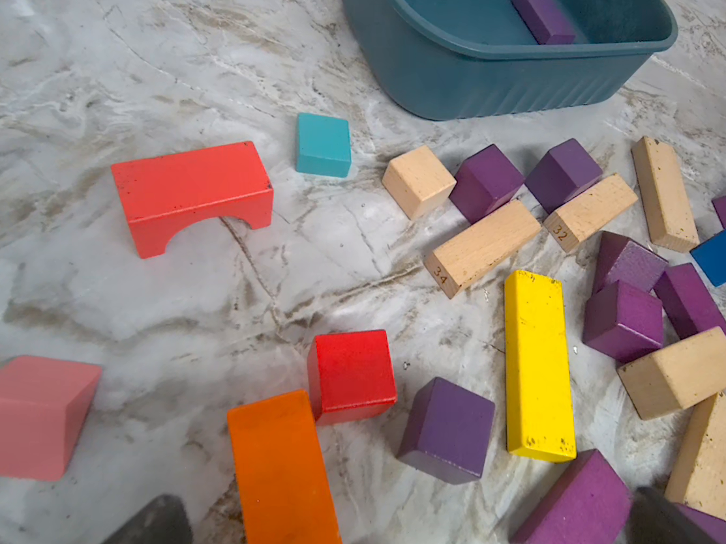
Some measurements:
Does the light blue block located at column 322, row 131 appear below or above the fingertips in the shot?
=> Above.
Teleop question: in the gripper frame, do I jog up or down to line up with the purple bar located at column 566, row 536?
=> Down.
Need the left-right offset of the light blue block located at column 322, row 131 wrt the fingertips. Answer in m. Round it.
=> 0.05 metres left.
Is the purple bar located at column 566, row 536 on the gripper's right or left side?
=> Right.
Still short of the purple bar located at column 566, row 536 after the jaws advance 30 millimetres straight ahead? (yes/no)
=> Yes.
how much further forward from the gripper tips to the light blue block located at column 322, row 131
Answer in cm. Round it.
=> 18 centimetres.
